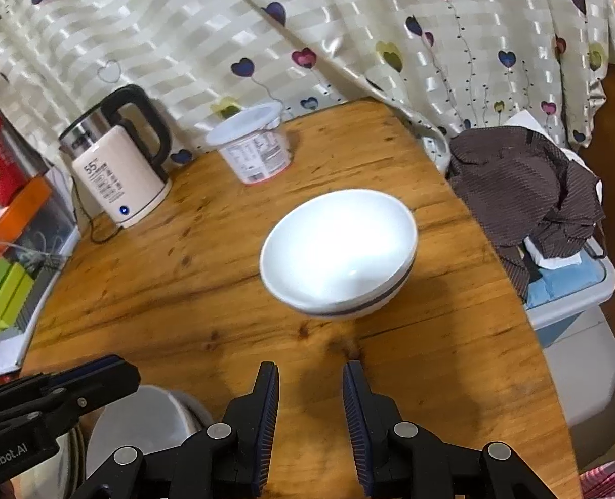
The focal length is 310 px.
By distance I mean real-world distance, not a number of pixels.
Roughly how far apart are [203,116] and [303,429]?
0.61 m

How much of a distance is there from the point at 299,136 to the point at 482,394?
480 millimetres

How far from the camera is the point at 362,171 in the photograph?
37.7 centimetres

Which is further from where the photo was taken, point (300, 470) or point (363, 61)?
point (363, 61)

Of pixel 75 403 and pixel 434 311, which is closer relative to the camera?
pixel 75 403

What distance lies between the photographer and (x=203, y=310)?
302 mm

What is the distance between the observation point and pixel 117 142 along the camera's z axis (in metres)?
0.46

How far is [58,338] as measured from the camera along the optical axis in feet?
1.27

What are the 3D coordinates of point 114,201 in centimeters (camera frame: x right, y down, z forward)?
(-35.9, -10.1, 49.9)

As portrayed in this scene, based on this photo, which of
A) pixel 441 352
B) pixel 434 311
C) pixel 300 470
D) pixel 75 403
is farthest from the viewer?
pixel 434 311

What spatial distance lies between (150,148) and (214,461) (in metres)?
0.63

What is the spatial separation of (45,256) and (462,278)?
2.987 ft

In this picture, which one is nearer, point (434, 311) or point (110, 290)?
point (434, 311)

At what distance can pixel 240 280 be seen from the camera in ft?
1.02

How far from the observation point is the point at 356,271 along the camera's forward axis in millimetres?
244

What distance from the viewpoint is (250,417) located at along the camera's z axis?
0.264 ft

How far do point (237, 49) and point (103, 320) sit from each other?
1.816 ft

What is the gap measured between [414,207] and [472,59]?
21.61 inches

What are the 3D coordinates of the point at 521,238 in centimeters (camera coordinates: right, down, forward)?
(41.8, -3.5, 50.9)

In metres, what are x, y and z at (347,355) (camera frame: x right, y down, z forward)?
(0.029, 0.076, 0.216)

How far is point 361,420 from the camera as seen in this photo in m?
0.08

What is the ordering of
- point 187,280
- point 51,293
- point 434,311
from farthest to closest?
point 51,293
point 187,280
point 434,311

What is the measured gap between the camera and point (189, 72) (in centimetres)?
55.3
